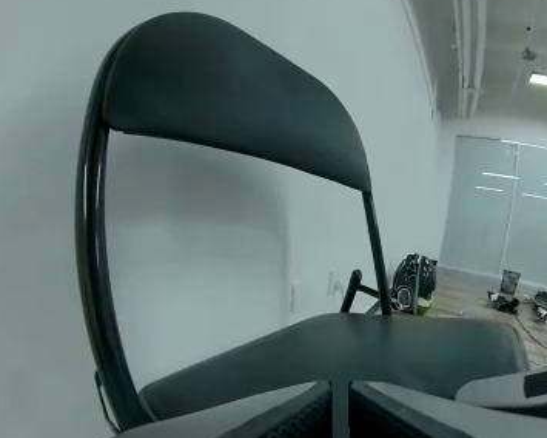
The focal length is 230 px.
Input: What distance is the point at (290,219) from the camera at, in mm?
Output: about 588 mm
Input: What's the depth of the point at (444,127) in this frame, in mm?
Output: about 3002 mm
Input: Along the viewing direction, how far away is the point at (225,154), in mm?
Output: about 450 mm
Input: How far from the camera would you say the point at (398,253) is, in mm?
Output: about 1460 mm
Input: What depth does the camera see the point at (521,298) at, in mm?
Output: about 1464 mm
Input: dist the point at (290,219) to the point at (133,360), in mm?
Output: about 438 mm
